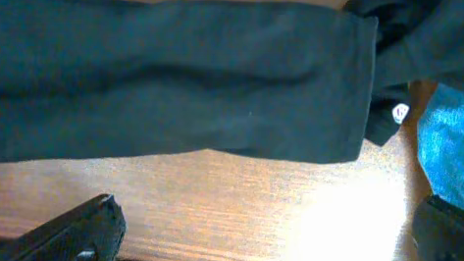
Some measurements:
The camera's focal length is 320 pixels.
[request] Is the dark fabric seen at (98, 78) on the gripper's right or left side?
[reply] Left.
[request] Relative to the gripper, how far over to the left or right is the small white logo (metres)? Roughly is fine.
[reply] 0.12 m to the right.
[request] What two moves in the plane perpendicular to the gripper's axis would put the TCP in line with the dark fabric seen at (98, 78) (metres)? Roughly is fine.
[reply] 0.15 m to the left; 0.03 m down.
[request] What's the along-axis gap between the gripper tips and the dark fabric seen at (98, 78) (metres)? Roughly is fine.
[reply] 0.19 m.
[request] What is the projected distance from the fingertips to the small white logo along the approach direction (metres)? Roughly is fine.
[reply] 0.18 m.
